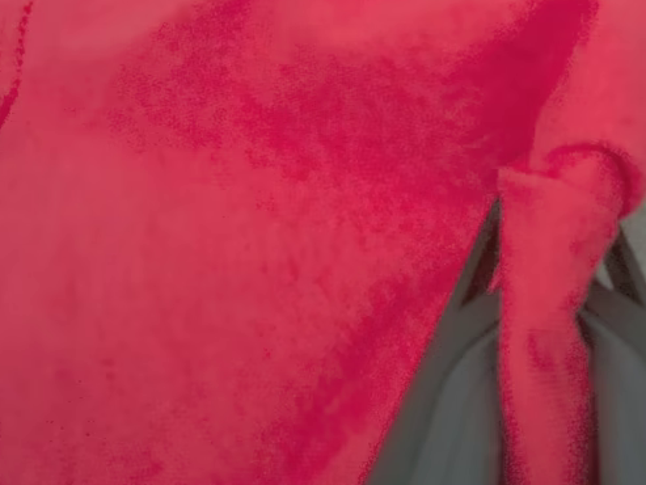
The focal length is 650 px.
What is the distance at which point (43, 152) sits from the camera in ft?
0.709

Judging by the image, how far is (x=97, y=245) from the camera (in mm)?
195

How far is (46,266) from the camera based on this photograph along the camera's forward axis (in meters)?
0.202

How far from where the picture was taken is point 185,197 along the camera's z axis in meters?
0.186

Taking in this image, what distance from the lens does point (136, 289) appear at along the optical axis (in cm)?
18.4

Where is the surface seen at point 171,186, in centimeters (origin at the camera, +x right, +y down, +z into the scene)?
(-3.9, -1.5, 18.9)

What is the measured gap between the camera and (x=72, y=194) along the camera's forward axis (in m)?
0.206

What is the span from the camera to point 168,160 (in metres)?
0.193

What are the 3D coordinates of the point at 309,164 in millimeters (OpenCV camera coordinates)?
(-3, -19, 167)

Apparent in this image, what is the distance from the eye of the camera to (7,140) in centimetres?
22.4

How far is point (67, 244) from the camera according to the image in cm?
20.1
